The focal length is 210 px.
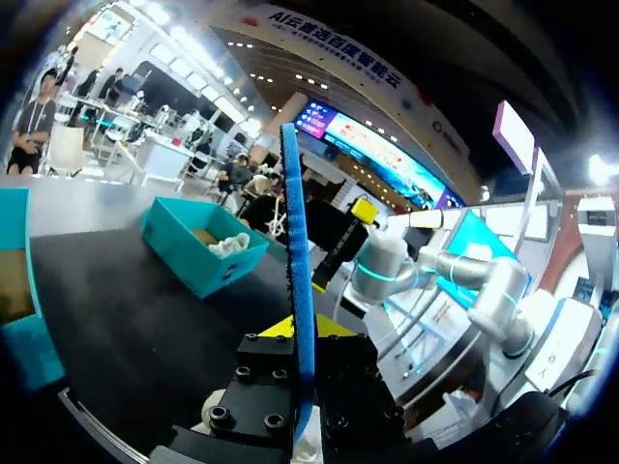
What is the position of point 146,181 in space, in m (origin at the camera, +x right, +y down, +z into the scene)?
(-1.043, -0.359, 0.985)

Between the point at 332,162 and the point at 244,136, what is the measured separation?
3.02m

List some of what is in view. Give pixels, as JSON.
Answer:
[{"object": "insole", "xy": [298, 250]}]

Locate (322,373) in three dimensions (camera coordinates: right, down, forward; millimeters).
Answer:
(6, 53, 67)

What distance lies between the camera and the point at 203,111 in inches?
192.15

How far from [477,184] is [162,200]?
6605 millimetres

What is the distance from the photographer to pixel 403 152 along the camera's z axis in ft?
18.58

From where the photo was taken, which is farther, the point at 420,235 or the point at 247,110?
the point at 247,110

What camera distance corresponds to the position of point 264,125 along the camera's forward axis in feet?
20.45

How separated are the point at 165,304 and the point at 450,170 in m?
6.21

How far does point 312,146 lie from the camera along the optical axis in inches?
247.56

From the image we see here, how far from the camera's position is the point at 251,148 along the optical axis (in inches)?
233.92

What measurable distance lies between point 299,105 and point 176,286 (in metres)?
7.22

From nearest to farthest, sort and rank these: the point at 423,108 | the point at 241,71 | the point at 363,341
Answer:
the point at 363,341 < the point at 423,108 < the point at 241,71

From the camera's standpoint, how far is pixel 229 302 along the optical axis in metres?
0.55

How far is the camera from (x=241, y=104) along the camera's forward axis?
5.75 m

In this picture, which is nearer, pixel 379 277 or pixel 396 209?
pixel 379 277

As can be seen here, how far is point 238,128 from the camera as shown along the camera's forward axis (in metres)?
5.75
